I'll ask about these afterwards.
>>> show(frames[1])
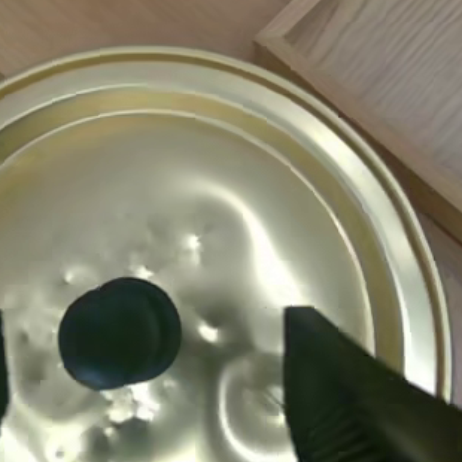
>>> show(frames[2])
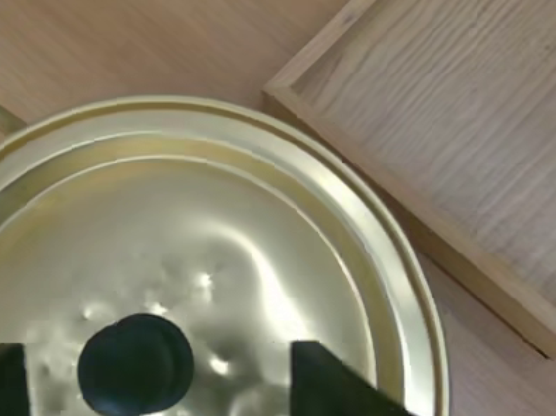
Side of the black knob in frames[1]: left.
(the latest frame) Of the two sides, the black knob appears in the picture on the left.
